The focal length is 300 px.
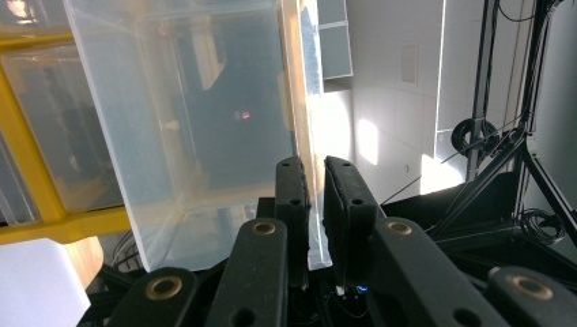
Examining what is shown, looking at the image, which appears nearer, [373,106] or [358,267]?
[358,267]

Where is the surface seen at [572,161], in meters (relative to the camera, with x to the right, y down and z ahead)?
(1.706, -0.012, 1.763)

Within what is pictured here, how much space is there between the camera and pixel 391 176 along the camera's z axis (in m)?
2.894

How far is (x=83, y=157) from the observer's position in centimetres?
20.6

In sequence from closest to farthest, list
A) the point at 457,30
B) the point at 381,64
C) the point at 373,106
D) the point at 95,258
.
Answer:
the point at 95,258 → the point at 457,30 → the point at 381,64 → the point at 373,106

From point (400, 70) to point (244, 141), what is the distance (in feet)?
8.482

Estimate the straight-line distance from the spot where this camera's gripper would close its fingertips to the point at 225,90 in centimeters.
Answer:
11.6

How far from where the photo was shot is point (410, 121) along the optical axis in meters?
2.480

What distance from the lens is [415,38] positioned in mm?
2238

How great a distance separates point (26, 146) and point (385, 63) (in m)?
2.819

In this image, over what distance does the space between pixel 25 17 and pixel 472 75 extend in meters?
2.128

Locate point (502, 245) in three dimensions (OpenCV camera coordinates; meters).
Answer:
(1.014, 0.389, 1.383)

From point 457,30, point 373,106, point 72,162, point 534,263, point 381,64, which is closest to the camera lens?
point 72,162

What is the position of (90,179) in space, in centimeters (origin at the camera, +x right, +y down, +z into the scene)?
(-14.2, 1.1, 21.1)

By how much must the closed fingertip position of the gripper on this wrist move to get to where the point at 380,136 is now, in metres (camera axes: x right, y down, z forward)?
(0.924, -0.273, 2.867)

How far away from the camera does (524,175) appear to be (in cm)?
133.3

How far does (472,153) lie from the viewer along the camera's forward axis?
167.1 cm

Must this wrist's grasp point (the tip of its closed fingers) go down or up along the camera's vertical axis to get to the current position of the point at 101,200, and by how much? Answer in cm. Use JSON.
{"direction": "down", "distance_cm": 2.1}

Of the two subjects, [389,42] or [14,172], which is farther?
[389,42]

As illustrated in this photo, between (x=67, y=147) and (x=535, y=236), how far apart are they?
65.79 inches

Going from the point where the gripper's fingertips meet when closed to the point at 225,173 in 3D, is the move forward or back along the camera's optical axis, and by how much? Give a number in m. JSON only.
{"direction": "forward", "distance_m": 0.099}

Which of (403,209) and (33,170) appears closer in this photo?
(33,170)

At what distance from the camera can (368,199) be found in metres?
0.078

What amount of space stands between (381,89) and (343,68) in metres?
0.536

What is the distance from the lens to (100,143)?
8.08 inches

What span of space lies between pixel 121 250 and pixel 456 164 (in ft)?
6.676

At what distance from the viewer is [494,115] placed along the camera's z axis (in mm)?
1715
